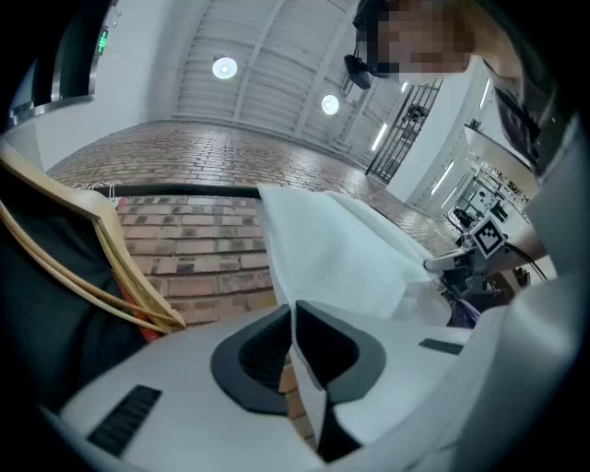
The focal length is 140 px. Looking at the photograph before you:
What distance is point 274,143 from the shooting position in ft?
7.07

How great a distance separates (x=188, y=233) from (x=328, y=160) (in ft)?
9.55

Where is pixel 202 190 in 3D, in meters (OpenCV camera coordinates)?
(-0.178, -0.082, 0.236)

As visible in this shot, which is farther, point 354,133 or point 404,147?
point 354,133

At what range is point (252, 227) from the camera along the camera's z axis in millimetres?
492

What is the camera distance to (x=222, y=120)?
2.72 meters

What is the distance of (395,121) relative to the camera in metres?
2.62

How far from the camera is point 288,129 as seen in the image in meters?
3.79

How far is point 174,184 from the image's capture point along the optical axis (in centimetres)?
21.2

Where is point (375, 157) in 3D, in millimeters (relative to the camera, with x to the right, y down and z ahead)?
(2382, -2203, 3437)

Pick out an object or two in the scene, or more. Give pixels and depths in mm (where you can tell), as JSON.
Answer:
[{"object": "cloth", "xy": [341, 249]}, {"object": "rail", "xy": [184, 191], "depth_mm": 221}]

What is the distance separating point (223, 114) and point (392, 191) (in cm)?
477.9

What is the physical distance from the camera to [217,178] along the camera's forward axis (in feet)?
2.17

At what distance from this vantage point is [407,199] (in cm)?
272.9

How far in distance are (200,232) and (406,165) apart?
4.04m

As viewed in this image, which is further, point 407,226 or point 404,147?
point 404,147

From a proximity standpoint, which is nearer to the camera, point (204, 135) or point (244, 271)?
point (244, 271)

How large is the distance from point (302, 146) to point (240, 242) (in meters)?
3.66
